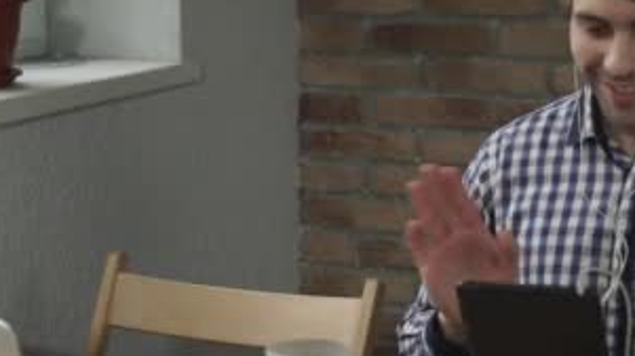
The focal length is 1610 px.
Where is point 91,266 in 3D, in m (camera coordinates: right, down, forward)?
(-0.36, 0.14, 2.58)

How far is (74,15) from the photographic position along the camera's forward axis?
2859mm

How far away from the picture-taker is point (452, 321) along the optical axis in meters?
1.75

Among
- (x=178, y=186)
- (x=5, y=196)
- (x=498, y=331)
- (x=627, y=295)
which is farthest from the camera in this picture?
(x=178, y=186)

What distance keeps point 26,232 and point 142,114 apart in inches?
14.5

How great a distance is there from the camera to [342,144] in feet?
10.3

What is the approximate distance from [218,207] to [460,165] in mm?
478

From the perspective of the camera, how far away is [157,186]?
108 inches

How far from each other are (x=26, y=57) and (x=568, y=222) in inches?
48.0

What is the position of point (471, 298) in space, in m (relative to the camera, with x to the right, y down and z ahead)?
(0.15, 0.11, 1.51)

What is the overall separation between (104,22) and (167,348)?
588 mm

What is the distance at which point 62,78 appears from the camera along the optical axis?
2557 mm

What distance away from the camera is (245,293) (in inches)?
80.6

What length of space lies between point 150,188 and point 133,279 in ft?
2.06

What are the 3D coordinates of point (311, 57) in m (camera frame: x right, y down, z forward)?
(-0.01, -0.24, 3.15)

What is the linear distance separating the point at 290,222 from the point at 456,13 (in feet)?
1.77

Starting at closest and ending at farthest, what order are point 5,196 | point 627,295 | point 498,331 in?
1. point 498,331
2. point 627,295
3. point 5,196

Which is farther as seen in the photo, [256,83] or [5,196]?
[256,83]

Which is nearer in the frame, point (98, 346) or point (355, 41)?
point (98, 346)

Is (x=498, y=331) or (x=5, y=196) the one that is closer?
(x=498, y=331)

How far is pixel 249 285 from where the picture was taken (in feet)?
10.2

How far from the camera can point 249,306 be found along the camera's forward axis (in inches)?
80.4

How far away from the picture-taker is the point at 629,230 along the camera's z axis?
1.88m
